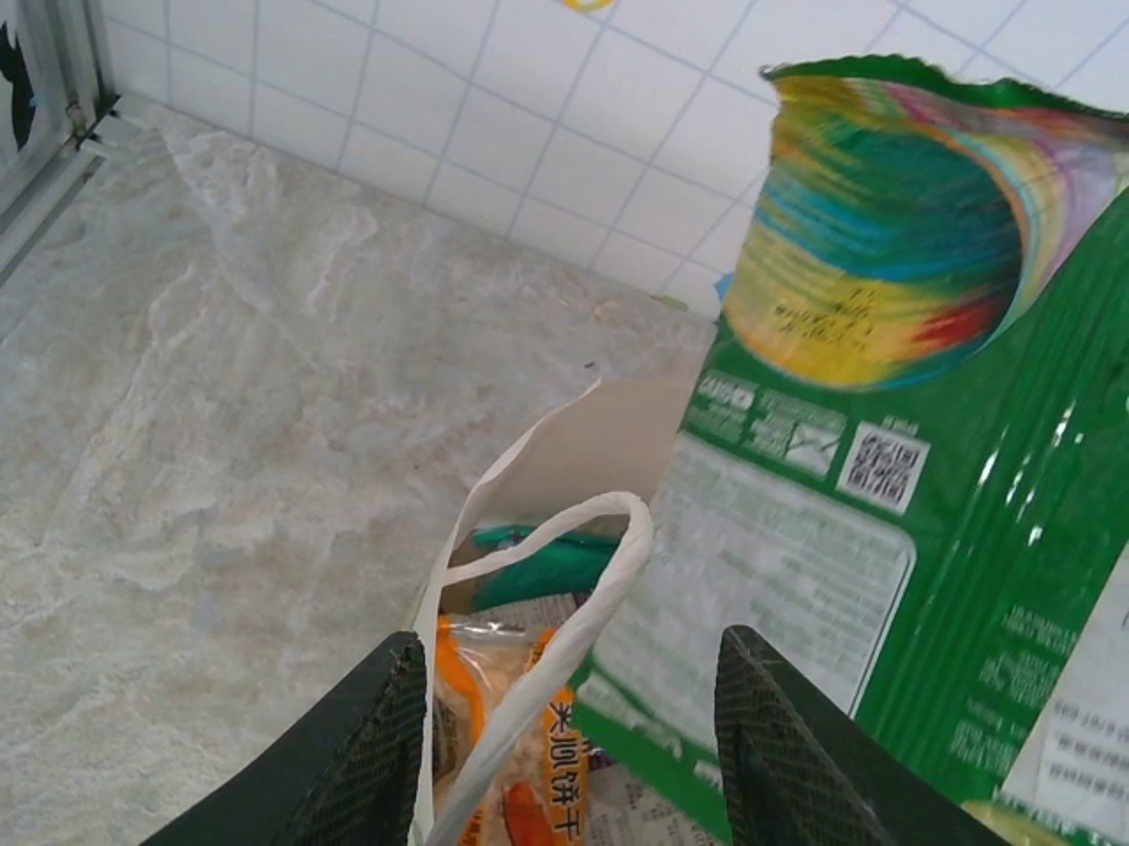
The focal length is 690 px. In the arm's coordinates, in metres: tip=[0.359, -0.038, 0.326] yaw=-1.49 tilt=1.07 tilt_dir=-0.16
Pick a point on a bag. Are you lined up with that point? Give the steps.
Bag: at (958, 247)
Spot straight below the gripper: (325, 793)
Offset right in the image ≈ 0.071 m
Offset up in the image ≈ 0.079 m
Image right, in the arm's axes = (cos(yaw), sin(yaw)) = (cos(-1.49), sin(-1.49)) = (0.081, -0.997)
Image up, in the arm's axes = (-sin(yaw), cos(yaw)) = (0.997, 0.081)
Move = offset right × image right + offset up × image up = 0.071 × (0.081, -0.997) + 0.079 × (0.997, 0.081) = (0.085, -0.064) m
Goal = tip + move = (0.359, -0.038) + (0.085, -0.064) = (0.444, -0.102) m
Distance to move = √(0.085² + (-0.064)²) = 0.106 m
Lined up (within 0.02 m)? 0.106 ≥ 0.02, so no
